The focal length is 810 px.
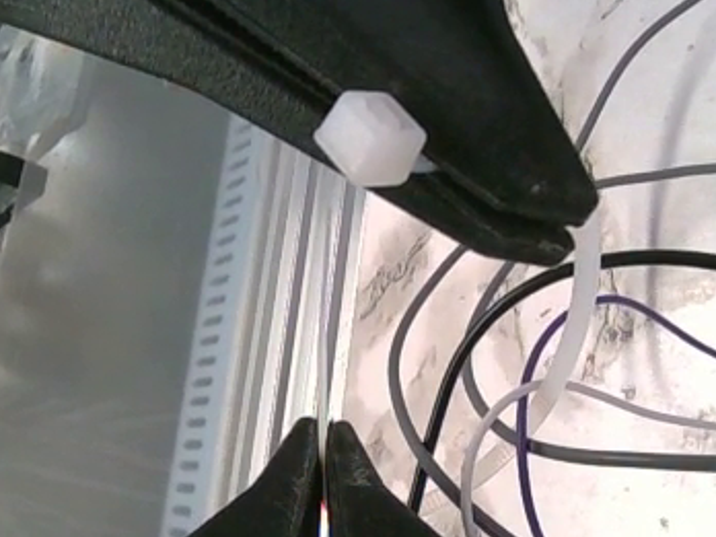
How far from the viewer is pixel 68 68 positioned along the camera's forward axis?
2.289ft

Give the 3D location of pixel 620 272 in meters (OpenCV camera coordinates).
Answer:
(0.077, 0.002, 0.241)

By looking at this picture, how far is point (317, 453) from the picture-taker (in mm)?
127

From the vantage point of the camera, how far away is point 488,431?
0.256 m

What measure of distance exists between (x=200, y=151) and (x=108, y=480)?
198mm

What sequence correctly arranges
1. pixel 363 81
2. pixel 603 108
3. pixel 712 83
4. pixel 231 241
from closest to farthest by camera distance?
1. pixel 363 81
2. pixel 712 83
3. pixel 603 108
4. pixel 231 241

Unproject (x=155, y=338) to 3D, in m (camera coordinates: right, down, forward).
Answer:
(-0.114, 0.040, 0.451)

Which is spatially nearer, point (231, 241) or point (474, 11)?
point (474, 11)

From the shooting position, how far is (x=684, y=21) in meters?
0.255

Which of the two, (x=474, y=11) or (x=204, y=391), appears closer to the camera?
(x=474, y=11)

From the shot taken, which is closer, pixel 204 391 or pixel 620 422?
pixel 620 422

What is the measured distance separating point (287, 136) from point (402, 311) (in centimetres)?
22.2

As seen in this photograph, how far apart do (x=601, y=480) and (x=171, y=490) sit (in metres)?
0.237

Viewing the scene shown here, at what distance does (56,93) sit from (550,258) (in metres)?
0.694

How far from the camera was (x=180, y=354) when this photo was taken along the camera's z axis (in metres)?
0.424

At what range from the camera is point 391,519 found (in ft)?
0.312

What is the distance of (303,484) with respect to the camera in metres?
0.109

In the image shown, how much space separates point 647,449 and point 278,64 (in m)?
0.171

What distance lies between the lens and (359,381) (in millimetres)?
311

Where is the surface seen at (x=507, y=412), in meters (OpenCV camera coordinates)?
(0.047, 0.045, 0.252)

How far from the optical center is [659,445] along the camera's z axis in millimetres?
213

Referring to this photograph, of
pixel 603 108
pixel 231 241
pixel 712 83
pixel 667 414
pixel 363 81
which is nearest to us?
pixel 363 81

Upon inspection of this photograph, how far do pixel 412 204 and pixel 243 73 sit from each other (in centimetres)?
2.2
